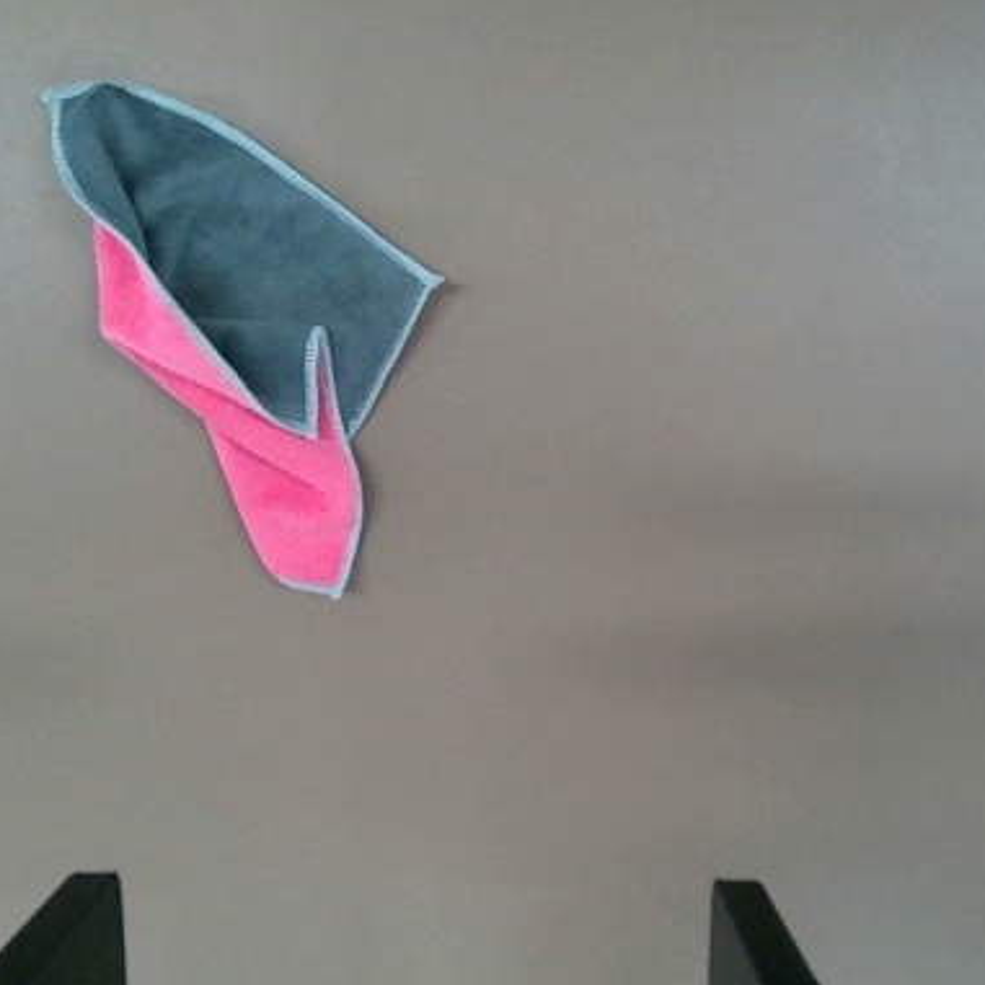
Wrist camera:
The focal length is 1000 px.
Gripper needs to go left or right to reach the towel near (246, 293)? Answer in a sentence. To reach the towel near (246, 293), the hand has to go left.
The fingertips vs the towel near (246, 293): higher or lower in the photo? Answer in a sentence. The fingertips are lower in the photo.
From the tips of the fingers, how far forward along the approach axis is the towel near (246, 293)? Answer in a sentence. The axial distance from the jaws to the towel near (246, 293) is 39.4 centimetres.
